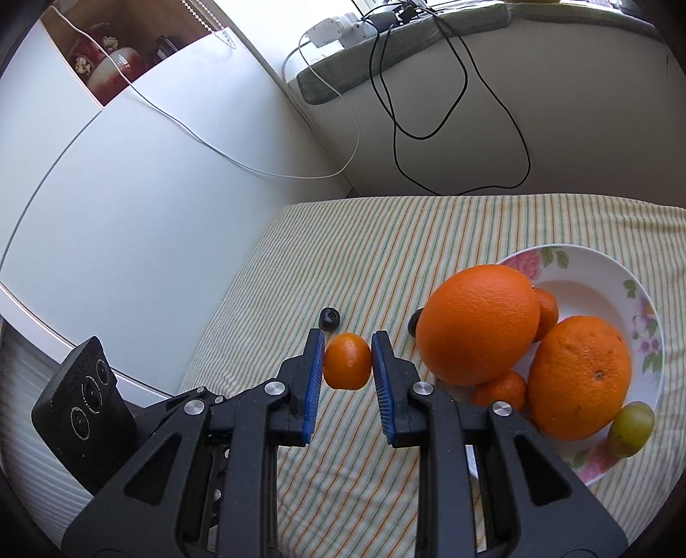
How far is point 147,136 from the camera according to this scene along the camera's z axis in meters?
0.291

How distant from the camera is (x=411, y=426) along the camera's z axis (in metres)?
0.065

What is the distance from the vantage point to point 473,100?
0.317 m

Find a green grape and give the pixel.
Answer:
(633, 429)

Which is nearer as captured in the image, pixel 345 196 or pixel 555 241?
pixel 555 241

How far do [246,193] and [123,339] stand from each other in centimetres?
34.1

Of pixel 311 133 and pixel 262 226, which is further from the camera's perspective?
pixel 311 133

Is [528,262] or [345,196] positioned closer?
[528,262]

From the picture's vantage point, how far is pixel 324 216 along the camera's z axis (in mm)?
404

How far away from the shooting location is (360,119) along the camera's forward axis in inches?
17.97

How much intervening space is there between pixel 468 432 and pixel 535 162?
18.81 inches

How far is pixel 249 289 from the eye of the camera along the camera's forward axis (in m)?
0.404

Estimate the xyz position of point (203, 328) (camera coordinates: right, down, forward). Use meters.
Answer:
(-0.252, 0.102, 0.415)

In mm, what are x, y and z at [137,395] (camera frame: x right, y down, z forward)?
(-355, 212, 309)

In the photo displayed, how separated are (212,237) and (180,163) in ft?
0.469

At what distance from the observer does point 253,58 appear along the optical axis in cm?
39.4

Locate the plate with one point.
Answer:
(600, 275)

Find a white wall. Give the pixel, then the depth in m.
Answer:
[129, 215], 0.296 m

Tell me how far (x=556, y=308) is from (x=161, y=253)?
0.488 meters

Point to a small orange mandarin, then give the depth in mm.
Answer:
(347,361), 107 mm

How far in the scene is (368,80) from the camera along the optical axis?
370 mm
